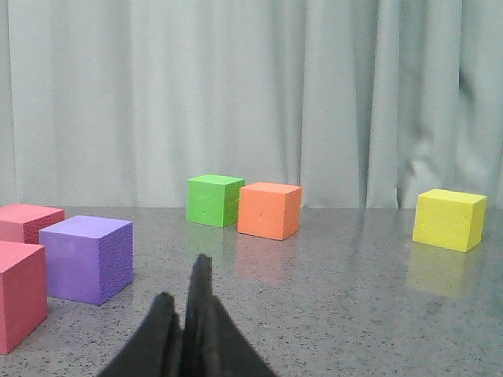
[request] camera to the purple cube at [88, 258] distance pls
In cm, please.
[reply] 41.1 cm
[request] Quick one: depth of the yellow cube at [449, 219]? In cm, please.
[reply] 58.5 cm
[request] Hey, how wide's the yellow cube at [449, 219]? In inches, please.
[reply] 3.3 in
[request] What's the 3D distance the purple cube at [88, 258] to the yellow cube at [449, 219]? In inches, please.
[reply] 16.9 in
